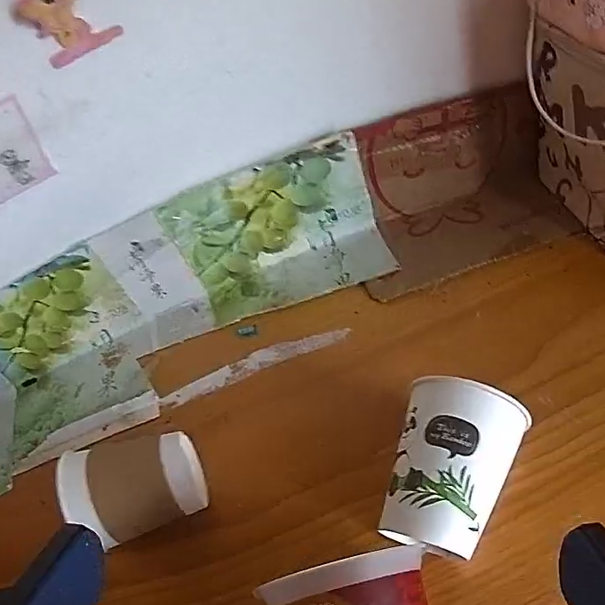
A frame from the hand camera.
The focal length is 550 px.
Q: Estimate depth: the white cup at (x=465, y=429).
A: 0.270 m
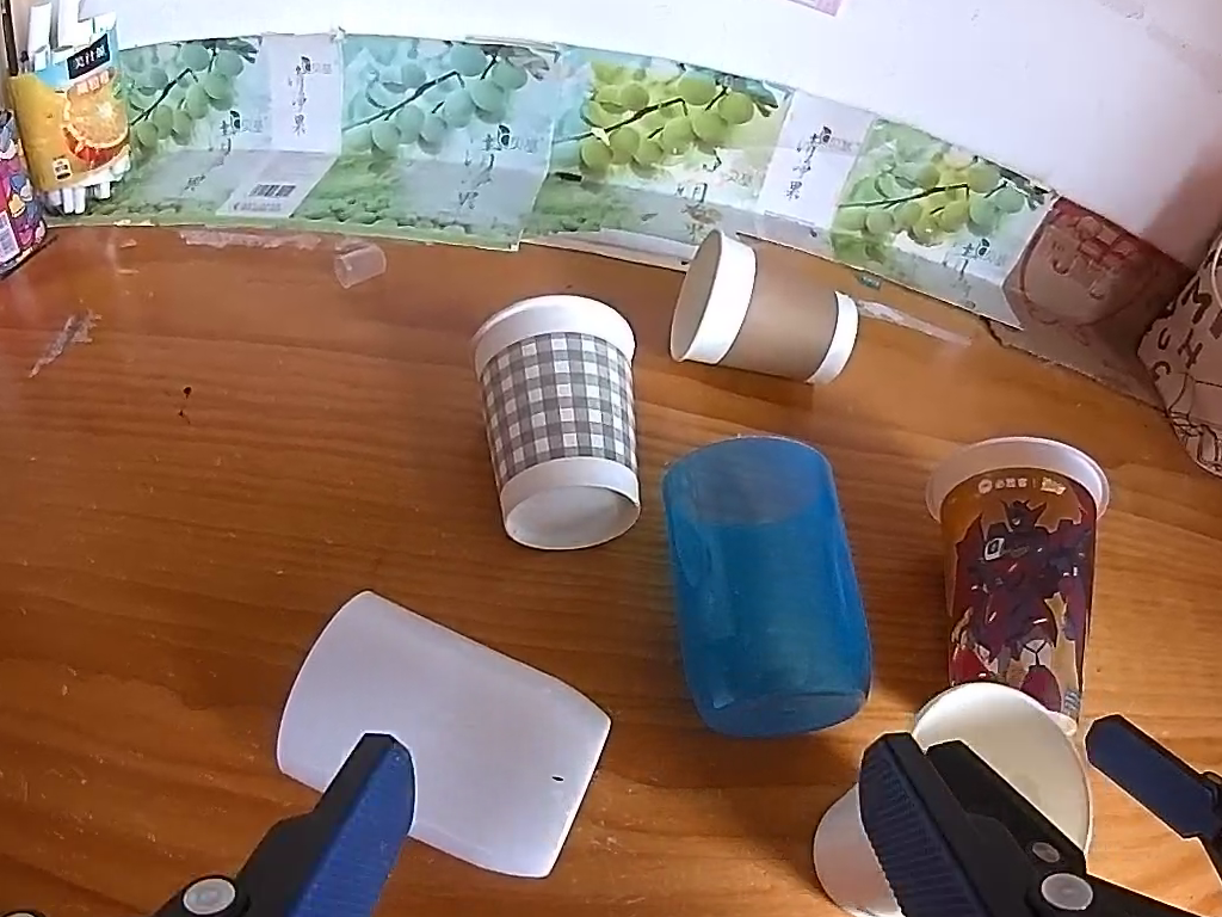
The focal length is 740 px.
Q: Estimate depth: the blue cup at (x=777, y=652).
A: 0.237 m
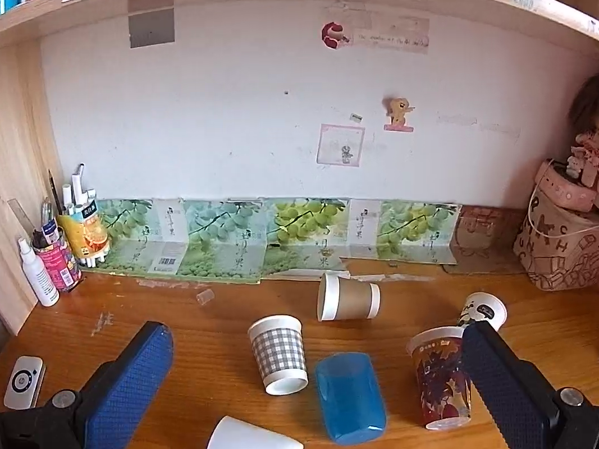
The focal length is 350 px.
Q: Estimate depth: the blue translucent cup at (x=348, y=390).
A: 0.353 m
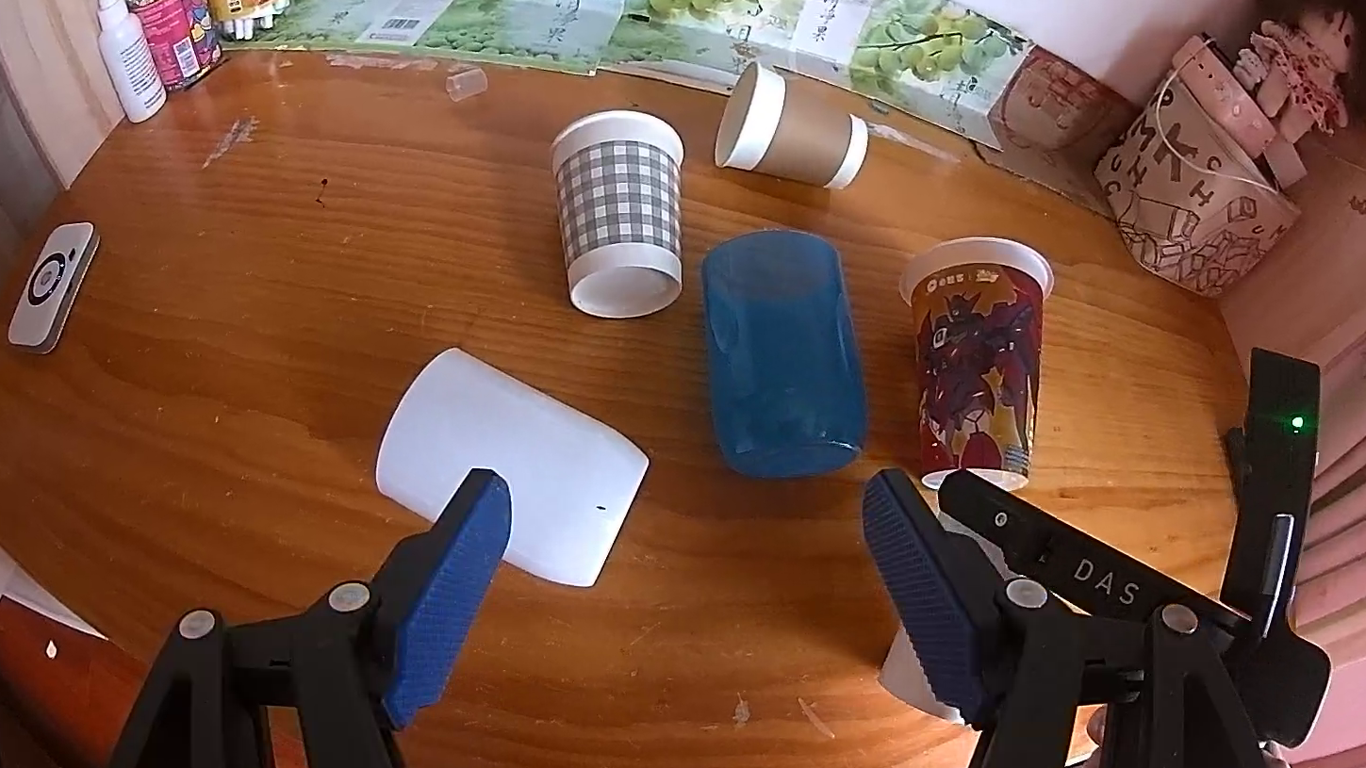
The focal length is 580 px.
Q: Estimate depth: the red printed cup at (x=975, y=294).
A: 0.265 m
